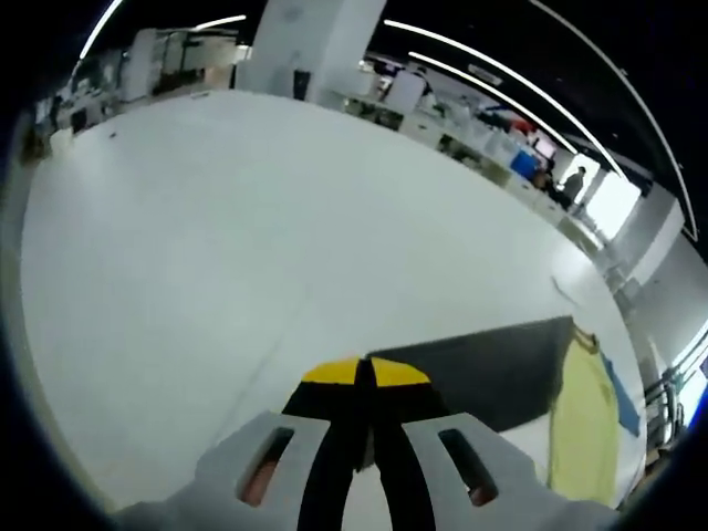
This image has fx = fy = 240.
farther from camera: point (x=476, y=252) than point (x=185, y=329)?
1. Yes
2. No
-> 1.
Compute the norm of the vector from point (x=420, y=279) to point (x=441, y=262).
1. 2.4 in
2. 11.1 in
3. 23.9 in
4. 5.1 in
-> 1.
What's the camera's distance to point (x=441, y=262)?
1. 12.6 in
2. 24.0 in
-> 1.
Can you tell how far point (x=427, y=153) is from the camera?
1. 17.9 in
2. 31.5 in
-> 2.
Is point (x=548, y=191) set back farther from the camera than point (x=268, y=121)?
1. No
2. Yes
-> 2.
